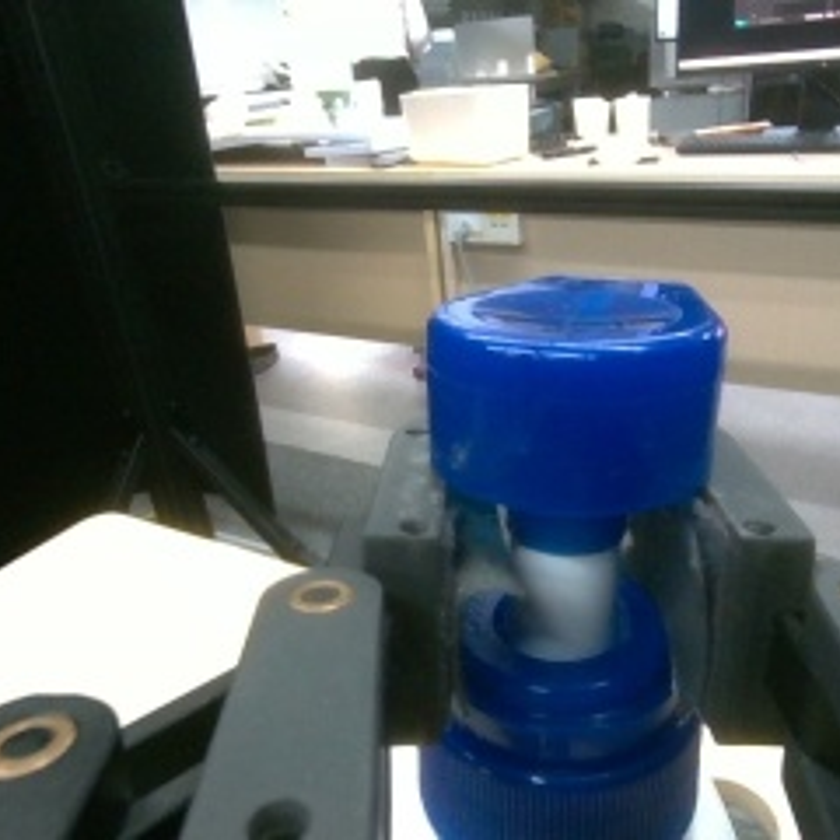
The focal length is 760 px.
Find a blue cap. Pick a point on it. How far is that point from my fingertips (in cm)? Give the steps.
Where the fingertips would meet: at (542, 464), depth: about 11.2 cm
Blue cap: at (572, 358), depth: about 7.3 cm
Forward = object depth - fingertip depth = 7.3 - 11.2 = -3.9 cm
Right of the fingertips: about 0.0 cm
Down from the fingertips: about -1.2 cm
Distance = sqrt(forward^2 + right^2 + down^2) = sqrt((-3.9)^2 + 0.0^2 + (-1.2)^2) = 4.1 cm
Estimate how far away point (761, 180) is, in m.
0.93
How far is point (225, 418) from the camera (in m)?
1.45
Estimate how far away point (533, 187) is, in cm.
104.6
